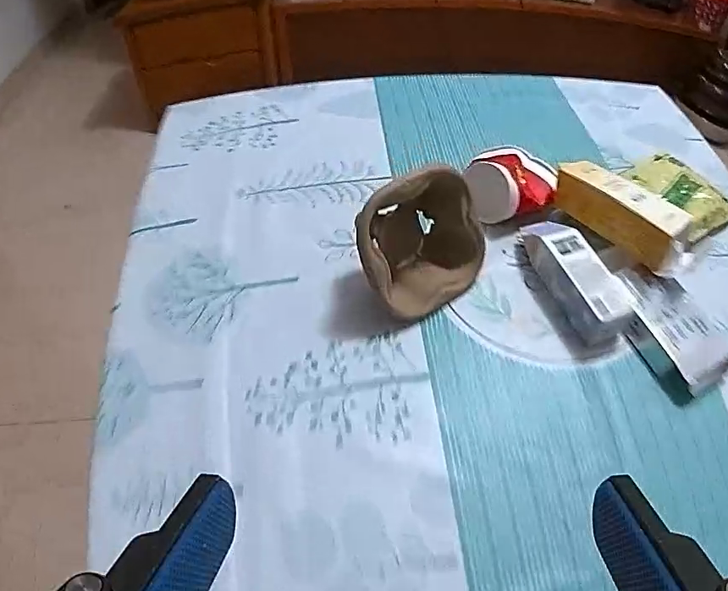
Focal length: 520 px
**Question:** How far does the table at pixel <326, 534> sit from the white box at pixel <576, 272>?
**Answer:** 0.249 m

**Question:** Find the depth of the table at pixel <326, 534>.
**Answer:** 0.287 m

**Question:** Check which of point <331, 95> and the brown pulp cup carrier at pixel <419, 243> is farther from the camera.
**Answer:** point <331, 95>

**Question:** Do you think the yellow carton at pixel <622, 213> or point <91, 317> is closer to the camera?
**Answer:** the yellow carton at pixel <622, 213>

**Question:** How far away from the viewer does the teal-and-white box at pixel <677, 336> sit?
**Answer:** 0.338 m

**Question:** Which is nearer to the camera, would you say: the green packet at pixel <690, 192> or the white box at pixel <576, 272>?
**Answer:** the white box

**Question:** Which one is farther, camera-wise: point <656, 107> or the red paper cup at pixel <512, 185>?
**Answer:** point <656, 107>

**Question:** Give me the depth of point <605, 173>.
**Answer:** 0.408 m

